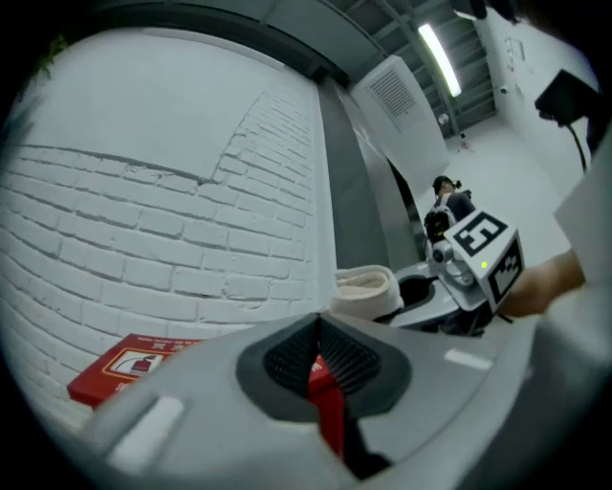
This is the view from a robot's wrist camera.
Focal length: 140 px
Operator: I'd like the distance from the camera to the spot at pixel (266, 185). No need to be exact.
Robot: 48cm.
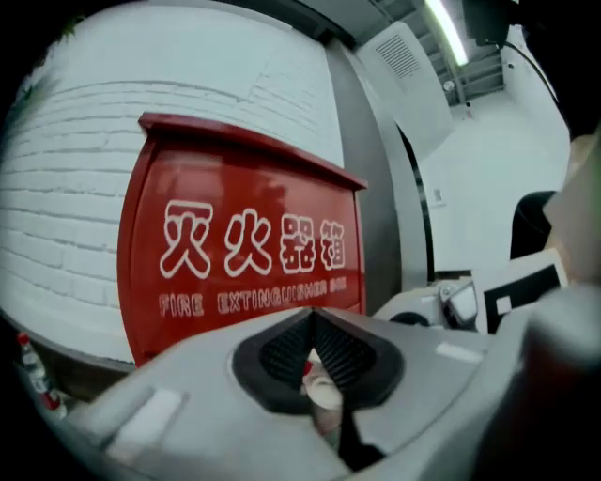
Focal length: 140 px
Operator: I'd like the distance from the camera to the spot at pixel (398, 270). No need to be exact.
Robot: 38cm.
